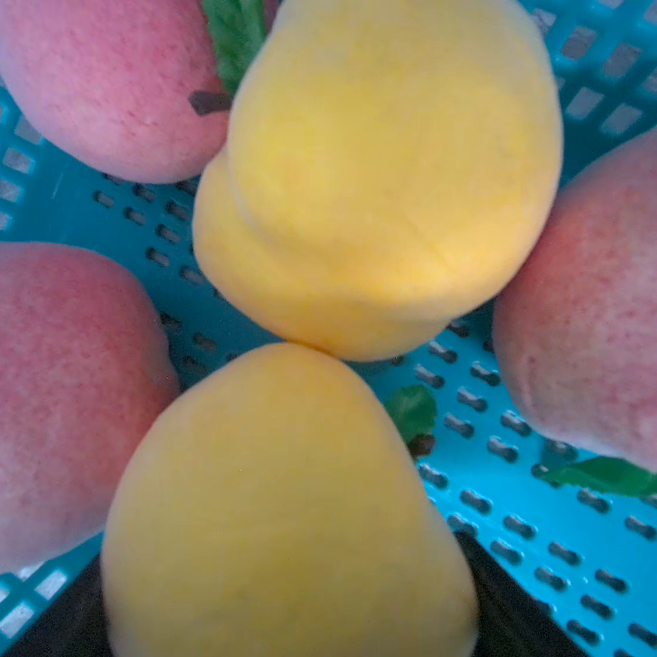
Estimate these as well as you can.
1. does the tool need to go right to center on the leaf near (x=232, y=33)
No.
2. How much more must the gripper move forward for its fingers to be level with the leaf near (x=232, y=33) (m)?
0.030 meters.
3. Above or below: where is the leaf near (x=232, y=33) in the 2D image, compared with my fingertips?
Above.
